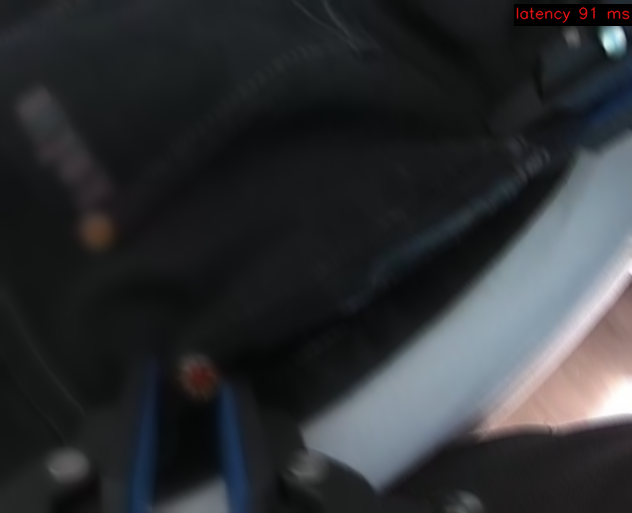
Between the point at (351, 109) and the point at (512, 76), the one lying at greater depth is the point at (512, 76).
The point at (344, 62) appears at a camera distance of 16.1 cm.
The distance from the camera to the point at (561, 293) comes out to 14.9 cm.
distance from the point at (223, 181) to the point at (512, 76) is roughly 12.6 cm
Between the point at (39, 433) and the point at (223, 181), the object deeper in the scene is the point at (223, 181).
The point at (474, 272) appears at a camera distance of 14.7 cm.
